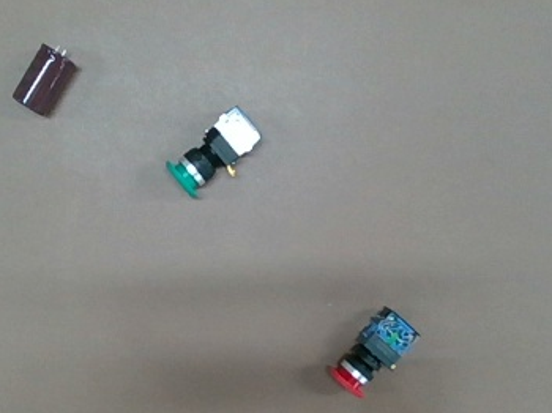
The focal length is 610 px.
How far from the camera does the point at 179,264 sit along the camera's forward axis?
0.534m

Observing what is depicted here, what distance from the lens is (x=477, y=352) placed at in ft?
1.838

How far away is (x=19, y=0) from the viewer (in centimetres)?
51.1

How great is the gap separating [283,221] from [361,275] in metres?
0.085

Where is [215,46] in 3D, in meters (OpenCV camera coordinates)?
(-0.052, -0.133, 0.526)

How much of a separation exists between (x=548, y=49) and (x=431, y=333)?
263 millimetres

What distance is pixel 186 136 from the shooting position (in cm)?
52.8

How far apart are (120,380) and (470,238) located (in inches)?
13.35

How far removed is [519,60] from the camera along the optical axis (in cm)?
54.8

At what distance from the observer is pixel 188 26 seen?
1.717ft

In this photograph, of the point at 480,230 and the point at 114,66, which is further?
the point at 480,230

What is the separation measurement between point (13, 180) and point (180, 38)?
18.8 centimetres

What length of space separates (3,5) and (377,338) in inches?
16.59

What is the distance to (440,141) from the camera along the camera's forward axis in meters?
0.546

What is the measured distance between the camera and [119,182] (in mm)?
526

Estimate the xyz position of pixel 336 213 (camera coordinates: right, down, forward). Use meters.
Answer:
(0.052, 0.007, 0.543)

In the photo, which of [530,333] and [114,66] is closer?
[114,66]

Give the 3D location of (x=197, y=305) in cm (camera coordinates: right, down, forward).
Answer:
(-7.0, 8.8, 53.7)

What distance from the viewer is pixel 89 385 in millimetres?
533

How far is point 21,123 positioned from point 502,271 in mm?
441
